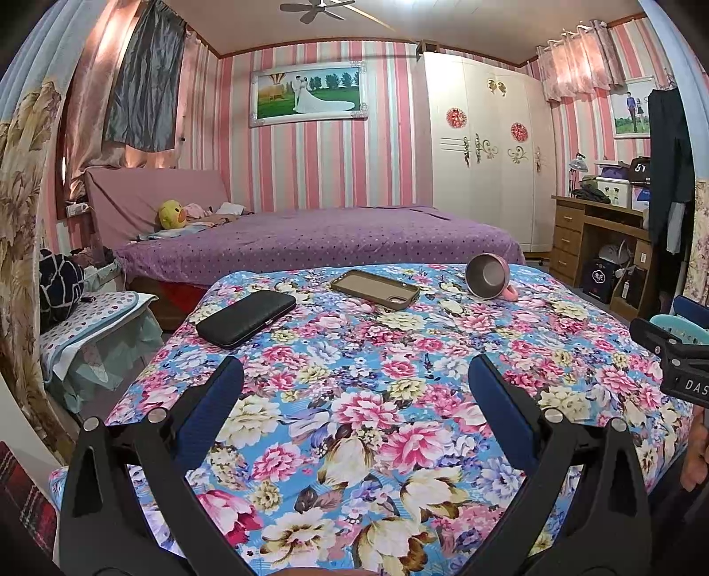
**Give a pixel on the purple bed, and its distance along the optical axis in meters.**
<310, 239>, 1.128 metres

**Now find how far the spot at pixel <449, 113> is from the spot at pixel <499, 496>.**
2.794 metres

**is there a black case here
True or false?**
true

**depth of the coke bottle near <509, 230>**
coke bottle not visible

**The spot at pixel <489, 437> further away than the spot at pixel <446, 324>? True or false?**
false

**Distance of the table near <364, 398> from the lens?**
0.237 metres

